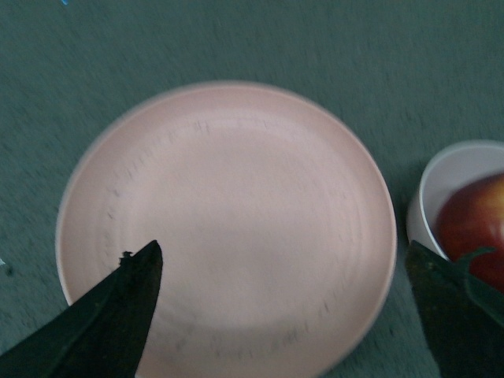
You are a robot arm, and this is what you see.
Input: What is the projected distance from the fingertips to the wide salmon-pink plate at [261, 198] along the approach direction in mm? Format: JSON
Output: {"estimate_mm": 133}
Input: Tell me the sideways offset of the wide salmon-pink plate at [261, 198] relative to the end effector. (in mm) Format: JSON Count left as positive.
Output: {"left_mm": 2}
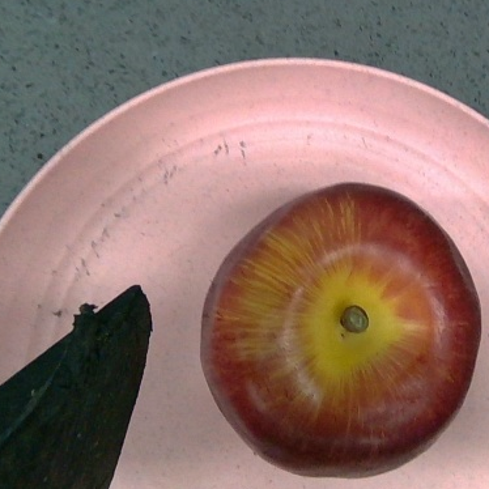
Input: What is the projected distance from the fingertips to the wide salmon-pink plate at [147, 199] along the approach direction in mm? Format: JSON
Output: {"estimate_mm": 95}
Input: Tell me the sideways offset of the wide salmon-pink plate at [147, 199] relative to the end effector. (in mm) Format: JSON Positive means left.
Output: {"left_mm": 73}
